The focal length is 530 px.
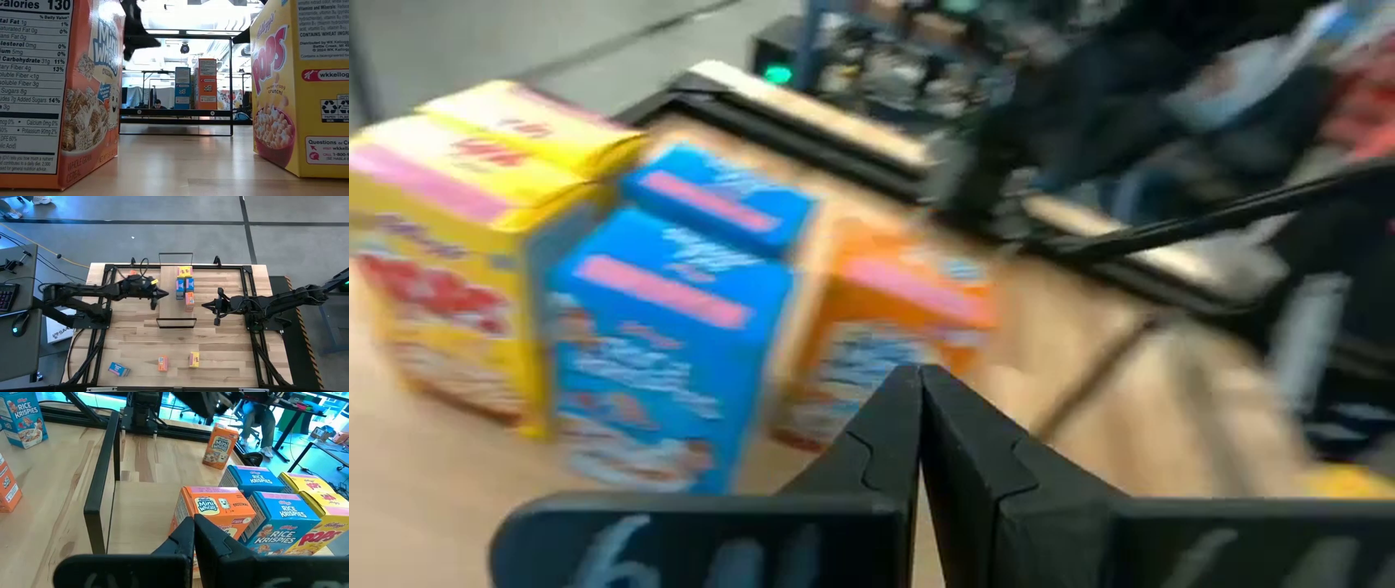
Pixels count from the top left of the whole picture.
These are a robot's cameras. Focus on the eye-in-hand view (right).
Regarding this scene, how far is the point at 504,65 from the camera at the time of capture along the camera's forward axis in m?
2.238

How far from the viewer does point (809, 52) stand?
61.56 inches

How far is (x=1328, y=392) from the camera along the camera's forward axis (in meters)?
0.638

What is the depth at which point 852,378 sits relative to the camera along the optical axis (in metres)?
0.241

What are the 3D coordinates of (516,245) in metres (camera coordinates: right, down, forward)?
(-0.119, -0.018, 0.173)

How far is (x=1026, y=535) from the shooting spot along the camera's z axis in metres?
0.052

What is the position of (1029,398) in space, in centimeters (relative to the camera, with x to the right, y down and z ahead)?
(12.9, 8.3, 44.2)

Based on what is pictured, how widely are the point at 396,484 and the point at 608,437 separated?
8.5cm

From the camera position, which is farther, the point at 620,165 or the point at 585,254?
the point at 620,165

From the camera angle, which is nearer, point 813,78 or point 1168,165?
point 1168,165

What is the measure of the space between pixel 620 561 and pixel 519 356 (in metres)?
0.211

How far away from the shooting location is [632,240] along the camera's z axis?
0.602 ft

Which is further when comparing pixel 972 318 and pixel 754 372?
pixel 972 318

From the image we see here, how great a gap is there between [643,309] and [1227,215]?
59.9 cm

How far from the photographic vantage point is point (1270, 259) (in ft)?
2.048

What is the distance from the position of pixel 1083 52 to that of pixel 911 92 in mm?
2576

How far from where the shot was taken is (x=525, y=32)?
2.504 meters
